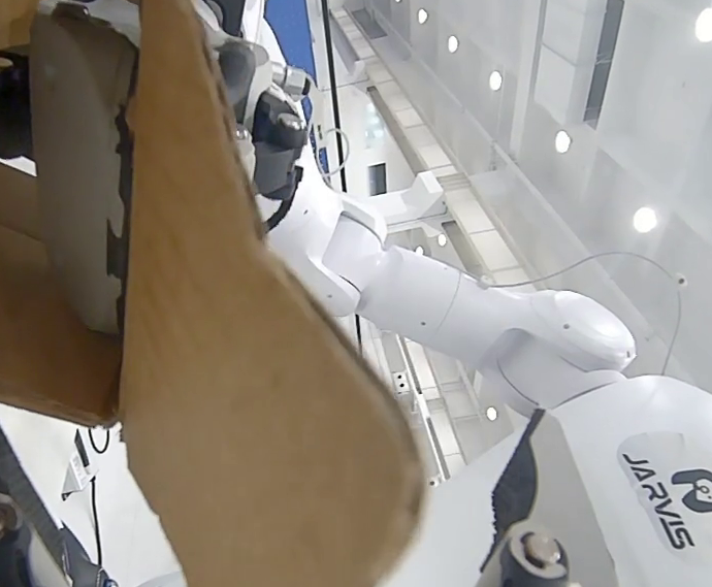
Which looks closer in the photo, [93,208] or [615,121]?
[93,208]

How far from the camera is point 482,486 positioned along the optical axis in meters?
0.42

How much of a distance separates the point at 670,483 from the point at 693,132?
4425 millimetres

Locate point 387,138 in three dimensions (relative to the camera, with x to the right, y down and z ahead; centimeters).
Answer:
(35.6, -185.1, 656.8)

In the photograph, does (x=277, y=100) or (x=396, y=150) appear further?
(x=396, y=150)

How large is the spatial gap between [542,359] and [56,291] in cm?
50.5

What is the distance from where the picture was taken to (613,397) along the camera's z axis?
43.0 cm

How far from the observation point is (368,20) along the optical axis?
726.3 centimetres

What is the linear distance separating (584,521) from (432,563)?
0.35 metres

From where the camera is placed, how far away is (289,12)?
8.928ft

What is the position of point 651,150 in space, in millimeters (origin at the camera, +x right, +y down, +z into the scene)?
(2262, -1081, 4365)

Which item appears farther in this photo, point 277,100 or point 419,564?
point 419,564

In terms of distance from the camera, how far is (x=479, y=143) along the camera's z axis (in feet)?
20.82

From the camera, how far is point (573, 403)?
0.45 m

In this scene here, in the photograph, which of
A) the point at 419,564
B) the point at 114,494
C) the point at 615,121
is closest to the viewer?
the point at 419,564

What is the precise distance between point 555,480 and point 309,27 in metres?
3.06

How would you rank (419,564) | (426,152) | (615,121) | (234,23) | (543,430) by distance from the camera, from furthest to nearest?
(426,152) > (615,121) > (419,564) > (234,23) > (543,430)

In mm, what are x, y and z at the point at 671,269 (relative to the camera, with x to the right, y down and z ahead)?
(2484, -169, 4352)

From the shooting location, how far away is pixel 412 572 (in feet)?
1.30

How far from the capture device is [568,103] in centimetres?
507.3

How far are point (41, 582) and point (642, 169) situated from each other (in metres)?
5.01

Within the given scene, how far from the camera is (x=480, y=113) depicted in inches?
248.69

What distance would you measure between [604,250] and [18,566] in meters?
5.44
